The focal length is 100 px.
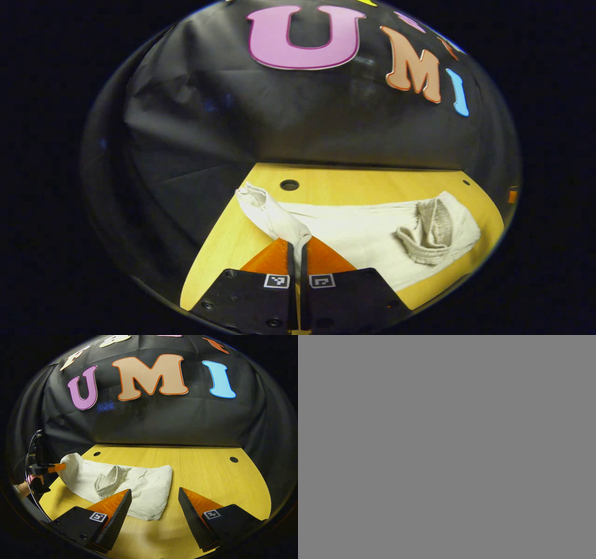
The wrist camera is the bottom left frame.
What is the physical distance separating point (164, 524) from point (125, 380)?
2.566 feet

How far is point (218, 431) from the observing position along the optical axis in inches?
20.31

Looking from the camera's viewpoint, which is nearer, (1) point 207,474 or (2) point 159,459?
(1) point 207,474

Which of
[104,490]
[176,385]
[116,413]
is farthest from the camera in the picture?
[116,413]

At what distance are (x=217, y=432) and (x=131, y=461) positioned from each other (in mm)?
599

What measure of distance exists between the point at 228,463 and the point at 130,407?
2.339ft

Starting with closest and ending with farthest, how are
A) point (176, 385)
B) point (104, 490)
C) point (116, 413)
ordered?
point (104, 490) < point (176, 385) < point (116, 413)

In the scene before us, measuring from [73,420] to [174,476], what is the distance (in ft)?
3.060

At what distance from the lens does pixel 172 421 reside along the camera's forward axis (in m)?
0.557

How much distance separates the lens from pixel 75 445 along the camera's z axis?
72.0cm

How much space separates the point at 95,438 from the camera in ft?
2.488

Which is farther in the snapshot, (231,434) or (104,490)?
(231,434)

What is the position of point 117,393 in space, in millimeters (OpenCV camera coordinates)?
(-187, -357, 493)

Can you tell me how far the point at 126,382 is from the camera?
43.7 centimetres

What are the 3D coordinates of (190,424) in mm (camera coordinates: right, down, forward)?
(242, -153, 539)

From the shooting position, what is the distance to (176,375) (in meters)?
0.368

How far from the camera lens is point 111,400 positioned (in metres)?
0.528

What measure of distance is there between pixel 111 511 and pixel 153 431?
0.580 metres

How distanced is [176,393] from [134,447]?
0.512 meters

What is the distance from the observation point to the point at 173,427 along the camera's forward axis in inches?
22.85

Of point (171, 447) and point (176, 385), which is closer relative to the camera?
point (176, 385)

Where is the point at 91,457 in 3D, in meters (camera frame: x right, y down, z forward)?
(-0.463, 0.093, 0.697)

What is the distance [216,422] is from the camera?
0.481 m
